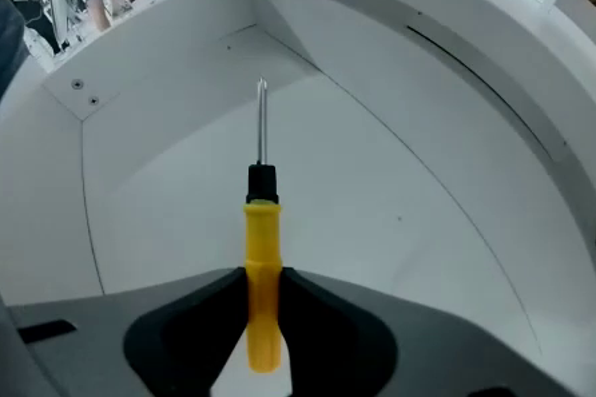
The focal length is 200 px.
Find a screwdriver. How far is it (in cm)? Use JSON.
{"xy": [262, 233], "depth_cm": 10.1}
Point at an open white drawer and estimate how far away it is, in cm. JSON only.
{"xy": [377, 222], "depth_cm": 13.0}
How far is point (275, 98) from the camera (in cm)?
18.8
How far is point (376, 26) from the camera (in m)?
0.12
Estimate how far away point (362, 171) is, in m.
0.15
